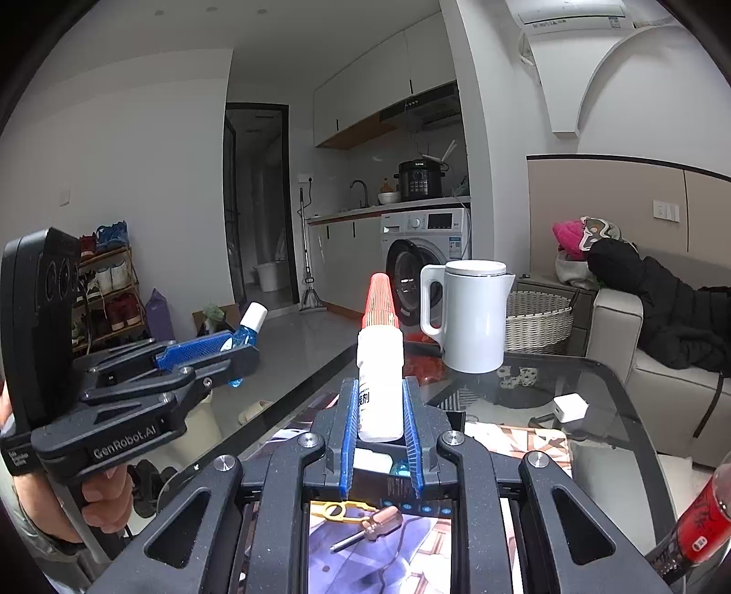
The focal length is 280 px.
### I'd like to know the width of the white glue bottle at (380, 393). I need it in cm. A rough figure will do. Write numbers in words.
two centimetres

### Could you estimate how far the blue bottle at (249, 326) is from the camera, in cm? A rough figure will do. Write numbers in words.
seventeen centimetres

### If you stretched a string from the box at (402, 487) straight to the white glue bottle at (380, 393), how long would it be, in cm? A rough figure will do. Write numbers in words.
nineteen centimetres

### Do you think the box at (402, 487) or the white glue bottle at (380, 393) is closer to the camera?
the white glue bottle

